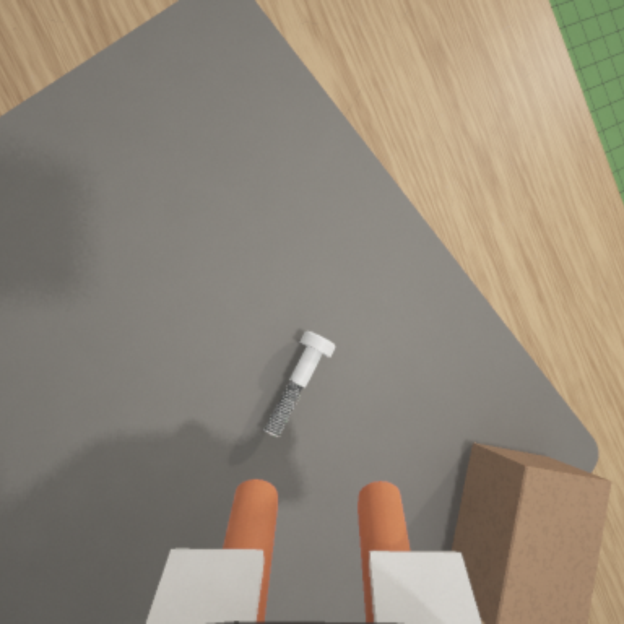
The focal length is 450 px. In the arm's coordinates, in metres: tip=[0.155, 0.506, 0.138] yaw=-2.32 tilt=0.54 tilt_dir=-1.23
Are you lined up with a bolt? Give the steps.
Bolt: at (299, 379)
Going straight down, the gripper lands at: (279, 442)
Gap right in the image ≈ 0.007 m
Gap up in the image ≈ 0.029 m
Image right, in the arm's axes = (cos(yaw), sin(yaw)) = (cos(-2.32), sin(-2.32)) = (-0.681, -0.732)
Image up, in the arm's axes = (-sin(yaw), cos(yaw)) = (0.732, -0.681)
Move = gap right × image right + gap up × image up = 0.007 × (-0.681, -0.732) + 0.029 × (0.732, -0.681) = (0.016, -0.025) m
Target = tip + move = (0.155, 0.506) + (0.016, -0.025) = (0.171, 0.481) m
Distance to move = √(0.016² + (-0.025)²) = 0.030 m
Lined up (within 0.02 m)? 0.030 ≥ 0.02, so no
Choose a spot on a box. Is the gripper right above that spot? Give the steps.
Box: at (530, 537)
Going straight down, the gripper lands at: (279, 442)
Gap right in the image ≈ 0.102 m
Gap up in the image ≈ -0.036 m
Image right, in the arm's axes = (cos(yaw), sin(yaw)) = (cos(-2.32), sin(-2.32)) = (-0.681, -0.732)
Image up, in the arm's axes = (-sin(yaw), cos(yaw)) = (0.732, -0.681)
Move = gap right × image right + gap up × image up = 0.102 × (-0.681, -0.732) + (-0.036) × (0.732, -0.681) = (-0.096, -0.050) m
Target = tip + move = (0.155, 0.506) + (-0.096, -0.050) = (0.059, 0.456) m
Distance to move = √((-0.096)² + (-0.050)²) = 0.108 m
Lined up (within 0.02 m)? 0.108 ≥ 0.02, so no
